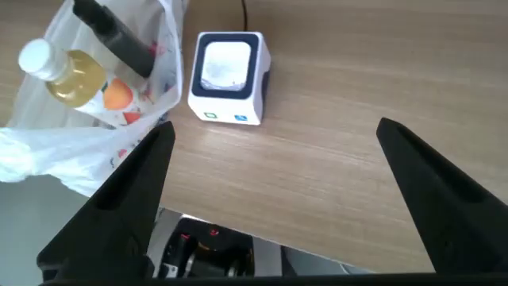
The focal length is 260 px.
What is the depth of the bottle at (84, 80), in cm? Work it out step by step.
Actual span ~ 6.2 cm
Edge pixels: (67, 105), (97, 62)
Apparent span = sqrt((97 - 67)**2 + (105 - 62)**2) = 52 px
Distance = focal length * actual span / apparent span = 260 * 6.2 / 52 = 31.0 cm
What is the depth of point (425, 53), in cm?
37.0
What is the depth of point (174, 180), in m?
0.36
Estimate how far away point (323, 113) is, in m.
0.36
